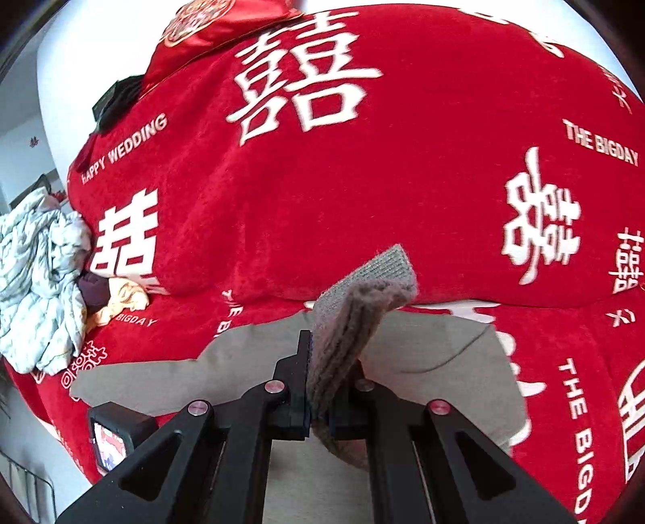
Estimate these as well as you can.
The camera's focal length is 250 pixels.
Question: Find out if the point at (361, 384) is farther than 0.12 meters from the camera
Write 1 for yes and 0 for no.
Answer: 0

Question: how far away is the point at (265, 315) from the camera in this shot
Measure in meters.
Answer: It's about 0.465 meters away.

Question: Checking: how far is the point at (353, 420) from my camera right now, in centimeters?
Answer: Looks like 6.9 centimeters.

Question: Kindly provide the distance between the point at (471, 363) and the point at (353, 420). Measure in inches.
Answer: Around 10.8 inches, point to point.

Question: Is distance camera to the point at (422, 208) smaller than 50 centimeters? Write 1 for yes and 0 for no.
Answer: 1

